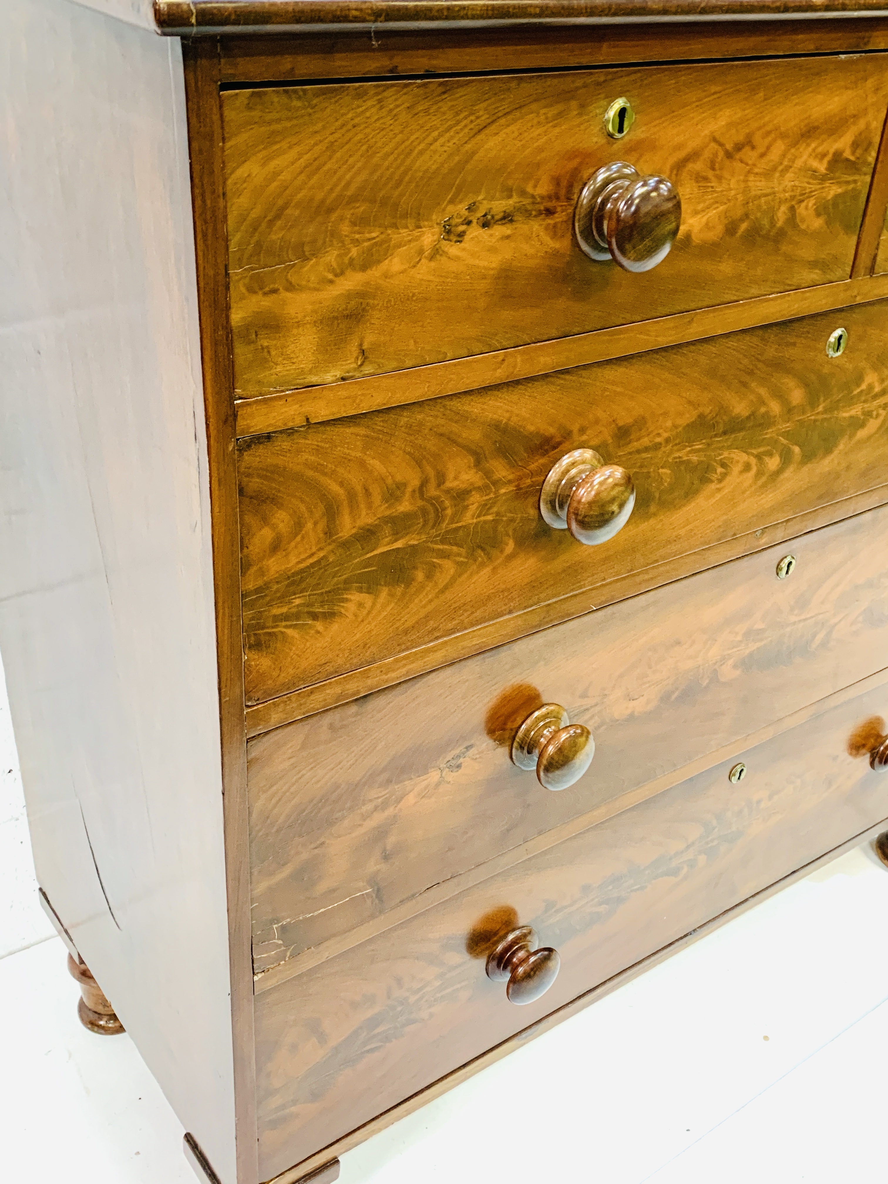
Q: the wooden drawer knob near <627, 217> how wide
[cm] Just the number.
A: 5.6
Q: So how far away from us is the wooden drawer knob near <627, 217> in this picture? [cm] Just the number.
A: 100.1
